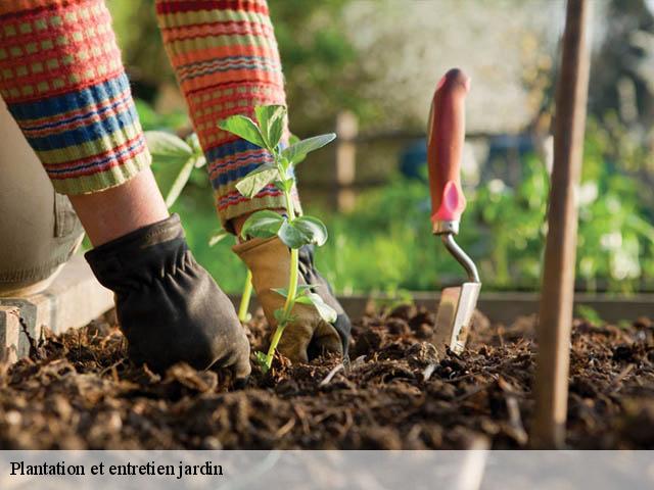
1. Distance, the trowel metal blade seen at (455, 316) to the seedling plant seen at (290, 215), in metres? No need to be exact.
~0.21 metres
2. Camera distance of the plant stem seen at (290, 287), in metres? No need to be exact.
~0.94 metres
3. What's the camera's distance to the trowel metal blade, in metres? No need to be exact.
~1.05 metres
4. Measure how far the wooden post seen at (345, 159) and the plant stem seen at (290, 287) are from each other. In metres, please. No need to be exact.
~3.66 metres
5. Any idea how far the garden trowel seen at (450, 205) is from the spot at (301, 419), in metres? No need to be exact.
~0.32 metres
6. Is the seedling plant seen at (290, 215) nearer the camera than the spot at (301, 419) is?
No
